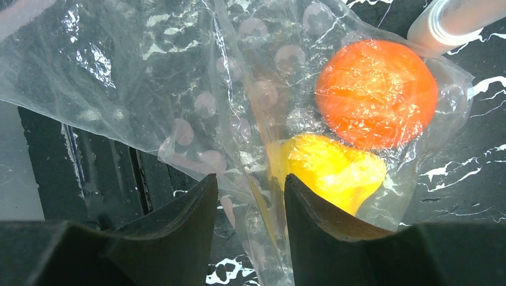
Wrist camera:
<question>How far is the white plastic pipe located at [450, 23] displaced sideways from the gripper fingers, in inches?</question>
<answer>5 to the right</answer>
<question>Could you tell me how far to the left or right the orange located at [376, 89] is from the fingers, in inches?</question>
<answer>3 to the right</answer>
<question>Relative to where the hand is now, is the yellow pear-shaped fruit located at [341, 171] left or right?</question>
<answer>right</answer>
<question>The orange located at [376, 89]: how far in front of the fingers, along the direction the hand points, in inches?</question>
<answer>2</answer>
